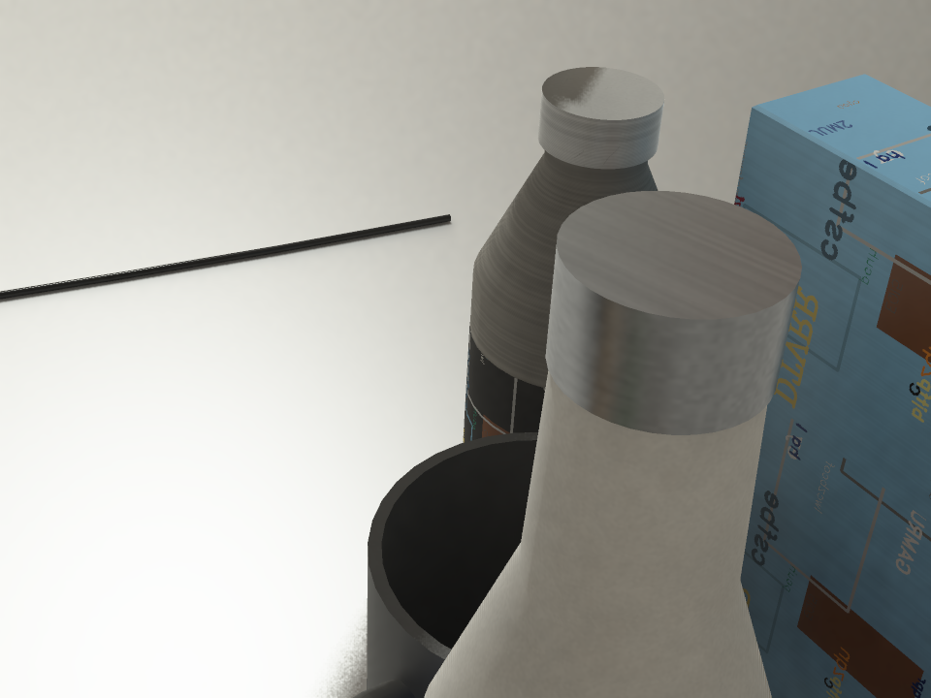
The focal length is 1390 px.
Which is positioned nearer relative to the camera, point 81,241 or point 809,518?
point 809,518

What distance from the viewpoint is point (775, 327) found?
0.16 m

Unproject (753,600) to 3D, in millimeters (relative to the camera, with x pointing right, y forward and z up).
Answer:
(77, 374, -68)

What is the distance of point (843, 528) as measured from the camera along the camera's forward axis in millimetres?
335

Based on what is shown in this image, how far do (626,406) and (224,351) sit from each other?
15.35 inches

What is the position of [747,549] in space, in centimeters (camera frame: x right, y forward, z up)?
(7.5, 36.9, -5.3)

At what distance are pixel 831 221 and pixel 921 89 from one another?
0.51m

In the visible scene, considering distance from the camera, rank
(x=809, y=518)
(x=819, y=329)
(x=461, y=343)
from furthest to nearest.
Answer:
1. (x=461, y=343)
2. (x=809, y=518)
3. (x=819, y=329)

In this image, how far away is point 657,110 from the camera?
0.33 metres

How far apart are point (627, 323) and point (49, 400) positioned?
390mm

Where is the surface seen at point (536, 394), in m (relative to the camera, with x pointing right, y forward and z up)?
(0.018, 0.360, -0.012)

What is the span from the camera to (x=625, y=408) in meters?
0.17

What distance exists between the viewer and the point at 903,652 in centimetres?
33.0

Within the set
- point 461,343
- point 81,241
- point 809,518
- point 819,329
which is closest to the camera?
point 819,329

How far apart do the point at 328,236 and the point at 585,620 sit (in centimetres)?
44.1

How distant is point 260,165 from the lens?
0.66m

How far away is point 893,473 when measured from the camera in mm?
315

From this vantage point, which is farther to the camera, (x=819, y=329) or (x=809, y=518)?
(x=809, y=518)

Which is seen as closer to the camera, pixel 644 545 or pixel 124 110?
pixel 644 545

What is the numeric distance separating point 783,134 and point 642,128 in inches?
1.38

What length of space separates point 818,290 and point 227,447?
0.808 feet

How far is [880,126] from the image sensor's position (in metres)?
0.31

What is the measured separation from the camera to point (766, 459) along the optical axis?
1.153ft
